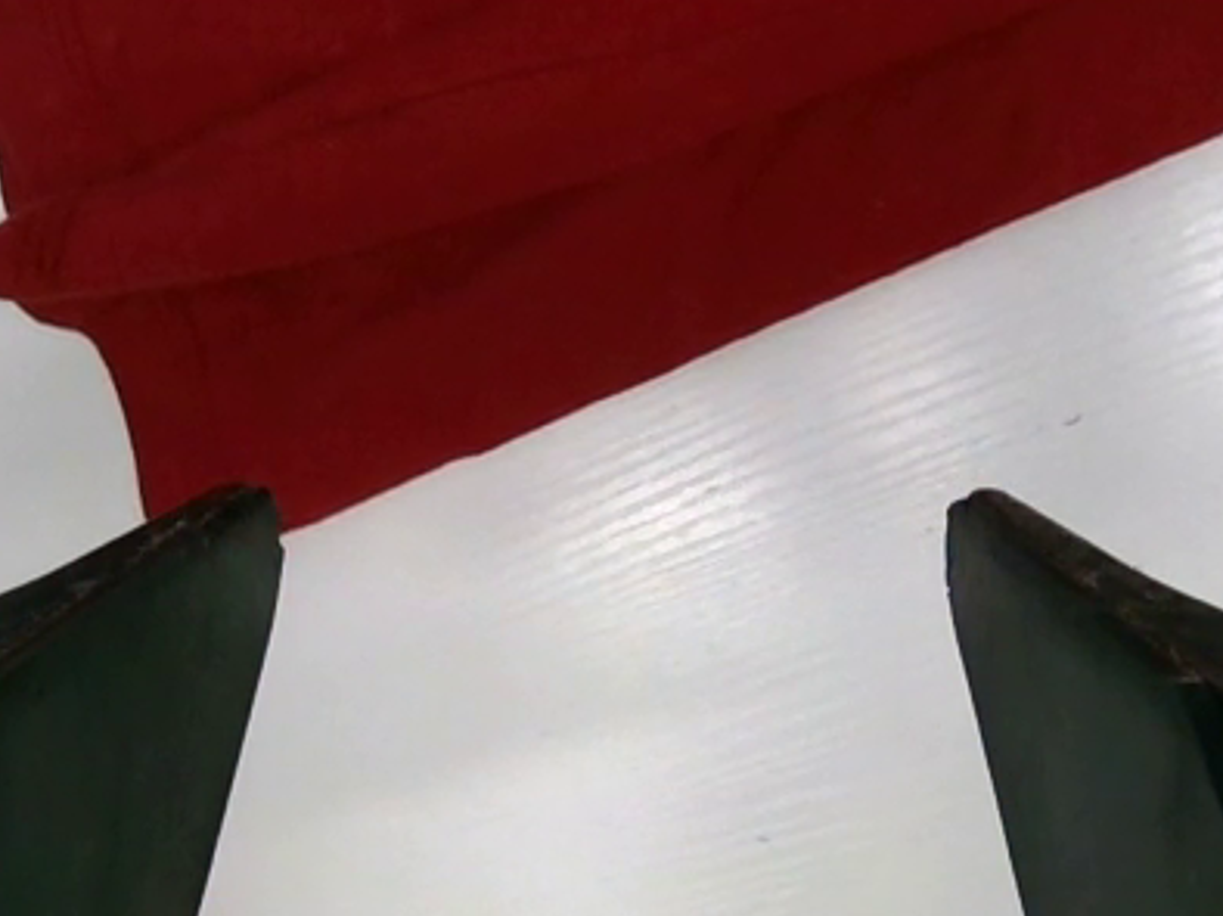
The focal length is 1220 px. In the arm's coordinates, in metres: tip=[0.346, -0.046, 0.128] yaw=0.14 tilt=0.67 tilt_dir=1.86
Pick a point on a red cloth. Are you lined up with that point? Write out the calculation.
Red cloth: pixel (457, 10)
Spot straight below the gripper: (690, 326)
Error right in the image ~ -0.047 m
Error up in the image ~ 0.064 m
Image right, in the arm's axes = (cos(yaw), sin(yaw)) = (cos(0.14), sin(0.14)) = (0.990, 0.140)
Image up, in the arm's axes = (-sin(yaw), cos(yaw)) = (-0.140, 0.990)
Move = error right * image right + error up * image up = -0.047 * (0.990, 0.140) + 0.064 * (-0.140, 0.990) = (-0.055, 0.057) m
Goal = tip + move = (0.346, -0.046) + (-0.055, 0.057) = (0.291, 0.011) m
Distance to move = sqrt((-0.055)**2 + 0.057**2) = 0.079 m
Lined up (within 0.02 m)? 0.079 >= 0.02, so no
